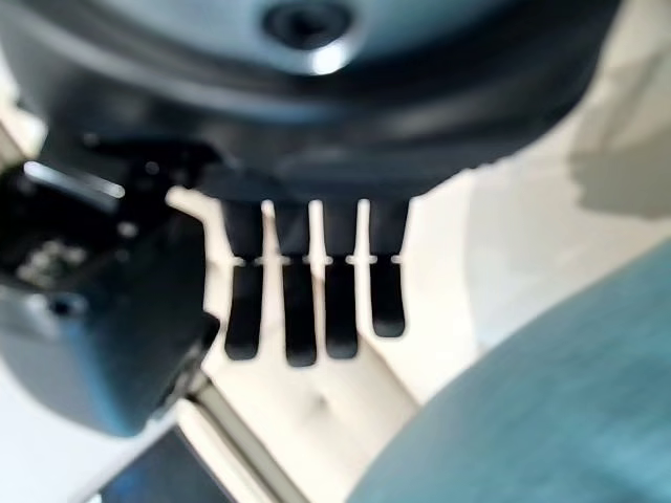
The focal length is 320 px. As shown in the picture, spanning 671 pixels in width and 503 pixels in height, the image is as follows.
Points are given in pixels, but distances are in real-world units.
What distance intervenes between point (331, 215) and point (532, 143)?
2.70 inches

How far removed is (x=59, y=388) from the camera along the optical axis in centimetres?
6.6

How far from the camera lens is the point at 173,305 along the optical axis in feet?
0.241

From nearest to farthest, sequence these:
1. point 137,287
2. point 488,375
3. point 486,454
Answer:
point 137,287, point 486,454, point 488,375

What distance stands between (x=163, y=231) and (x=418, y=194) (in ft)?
0.207

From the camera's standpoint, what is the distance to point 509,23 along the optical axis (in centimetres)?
4.3

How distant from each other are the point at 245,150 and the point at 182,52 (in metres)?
0.017

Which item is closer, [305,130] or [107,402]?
[305,130]

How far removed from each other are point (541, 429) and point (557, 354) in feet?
0.083

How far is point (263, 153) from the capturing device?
0.056 m

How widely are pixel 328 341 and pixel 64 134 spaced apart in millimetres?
104

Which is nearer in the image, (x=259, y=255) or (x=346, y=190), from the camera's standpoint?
(x=346, y=190)

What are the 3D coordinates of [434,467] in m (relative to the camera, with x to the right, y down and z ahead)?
(0.028, 0.058, 0.089)

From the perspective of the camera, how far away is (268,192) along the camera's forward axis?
0.271 feet

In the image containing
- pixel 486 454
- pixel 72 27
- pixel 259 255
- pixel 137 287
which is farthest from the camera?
pixel 259 255

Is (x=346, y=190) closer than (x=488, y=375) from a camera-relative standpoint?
Yes

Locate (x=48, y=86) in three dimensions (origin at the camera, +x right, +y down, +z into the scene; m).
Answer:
(-0.041, -0.025, 0.045)

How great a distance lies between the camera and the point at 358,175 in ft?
0.209

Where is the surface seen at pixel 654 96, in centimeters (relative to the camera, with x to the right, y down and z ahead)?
(23.6, -12.2, 22.7)

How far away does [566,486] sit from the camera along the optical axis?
6.5 centimetres

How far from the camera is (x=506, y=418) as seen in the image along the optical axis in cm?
8.6

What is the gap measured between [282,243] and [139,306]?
0.229 ft

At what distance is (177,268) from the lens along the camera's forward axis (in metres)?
0.070
